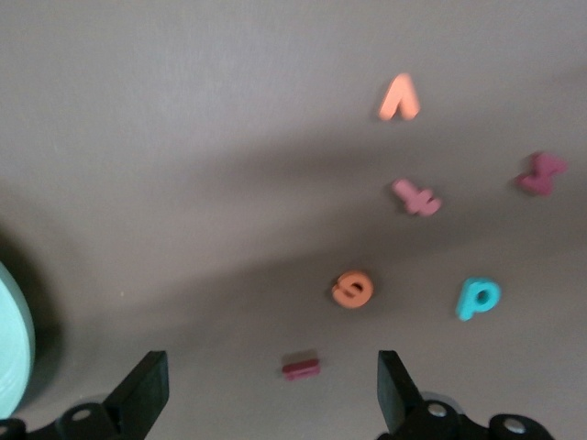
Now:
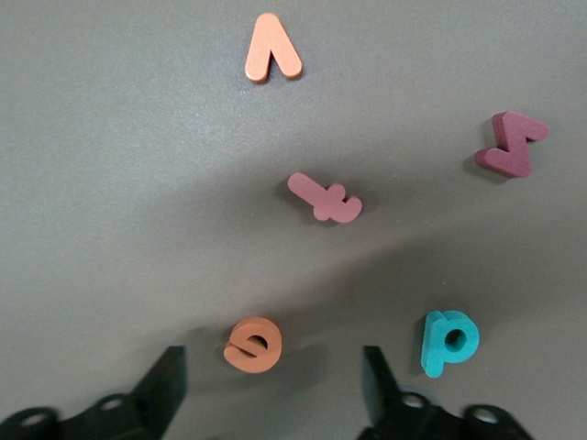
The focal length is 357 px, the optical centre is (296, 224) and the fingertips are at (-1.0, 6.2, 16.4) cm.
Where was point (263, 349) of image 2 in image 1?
[359, 292]
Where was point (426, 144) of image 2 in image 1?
[485, 168]
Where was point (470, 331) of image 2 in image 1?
[493, 292]
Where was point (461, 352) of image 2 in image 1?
[485, 305]
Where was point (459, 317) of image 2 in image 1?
[488, 282]
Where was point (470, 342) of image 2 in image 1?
[492, 299]
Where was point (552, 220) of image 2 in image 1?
[558, 224]
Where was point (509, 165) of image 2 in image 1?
[537, 187]
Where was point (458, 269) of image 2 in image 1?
[491, 251]
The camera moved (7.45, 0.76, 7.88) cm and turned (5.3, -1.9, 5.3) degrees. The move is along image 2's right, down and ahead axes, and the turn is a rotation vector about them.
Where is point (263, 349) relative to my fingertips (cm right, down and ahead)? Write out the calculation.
Match in image 1: (359, 292)
Lens distortion: small
Corrected for the turn = (359, 292) rotated by (-5.3, 1.9, -5.3) degrees = (381, 321)
Disparity in x = 381 - 263 = 118 px
Pixels from centre = 381 - 296 = 85 px
Depth = (focal length * move right - pixels from centre * move ahead) / disparity = (357 * 7.45 - 85 * 7.88) / 118 = (2659.65 - 669.8) / 118 = 1989.85 / 118 = 16.9 cm
Right of the camera = (x - centre x) * depth / focal length = (263 - 296) * 16.9 / 357 = -1.6 cm
Down from the camera = (y - centre y) * depth / focal length = (349 - 224) * 16.9 / 357 = 5.9 cm
Offset = (right, down, depth) - fingertips = (-1.6, 5.9, 16.9) - (-1.0, 6.2, 16.4) = (-0.6, -0.3, 0.5) cm
Would closing now pinch that exact spot? yes
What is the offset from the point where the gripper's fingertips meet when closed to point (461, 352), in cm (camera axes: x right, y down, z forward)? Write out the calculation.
Match in image 1: (485, 305)
Lens distortion: small
Corrected for the turn = (485, 305) rotated by (-5.3, 1.9, -5.3) degrees = (514, 323)
Disparity in x = 514 - 461 = 53 px
Pixels from centre = 514 - 296 = 218 px
Depth = (focal length * move right - pixels from centre * move ahead) / disparity = (357 * 7.45 - 218 * 7.88) / 53 = (2659.65 - 1717.84) / 53 = 941.81 / 53 = 17.8 cm
Right of the camera = (x - centre x) * depth / focal length = (461 - 296) * 17.8 / 357 = 8.2 cm
Down from the camera = (y - centre y) * depth / focal length = (352 - 224) * 17.8 / 357 = 6.4 cm
Offset = (right, down, depth) - fingertips = (8.2, 6.4, 17.8) - (-1.0, 6.2, 16.4) = (9.2, 0.2, 1.4) cm
Would closing now pinch that exact spot? no
